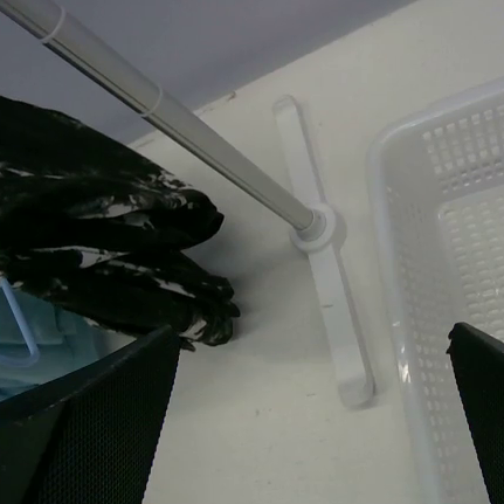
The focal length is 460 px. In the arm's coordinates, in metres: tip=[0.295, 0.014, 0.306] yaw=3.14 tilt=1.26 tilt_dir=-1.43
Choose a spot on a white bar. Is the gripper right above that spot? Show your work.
White bar: pixel (154, 110)
Spot straight below the gripper: (442, 384)
Gap right in the picture ≈ -0.132 m
Gap up in the picture ≈ 0.159 m
Picture right, in the arm's axes = (cos(yaw), sin(yaw)) = (cos(3.14), sin(3.14)) = (-1.000, 0.002)
Picture up, in the arm's axes = (-sin(yaw), cos(yaw)) = (-0.002, -1.000)
Move = gap right × picture right + gap up × picture up = -0.132 × (-1.000, 0.002) + 0.159 × (-0.002, -1.000) = (0.132, -0.159) m
Target = tip + move = (0.295, 0.014) + (0.132, -0.159) = (0.427, -0.145) m
Length of the move = √(0.132² + (-0.159)²) = 0.207 m
Lined up (within 0.02 m)? 0.207 ≥ 0.02, so no
